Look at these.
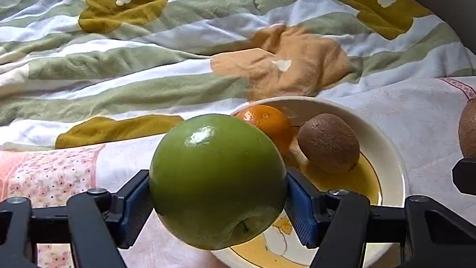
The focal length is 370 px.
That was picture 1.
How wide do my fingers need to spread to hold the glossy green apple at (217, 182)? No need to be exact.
5 cm.
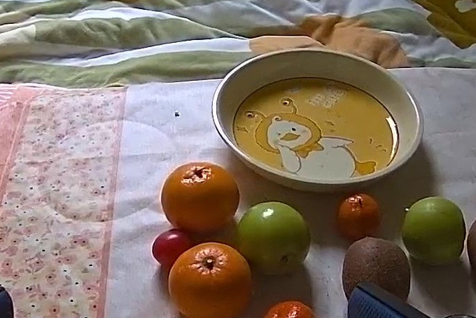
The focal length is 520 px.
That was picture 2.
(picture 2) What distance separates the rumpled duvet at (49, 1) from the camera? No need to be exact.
111 cm.
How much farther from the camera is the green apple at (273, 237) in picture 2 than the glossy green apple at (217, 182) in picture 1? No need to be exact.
25 cm.
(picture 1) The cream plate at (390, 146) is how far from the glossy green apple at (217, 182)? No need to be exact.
26 cm.
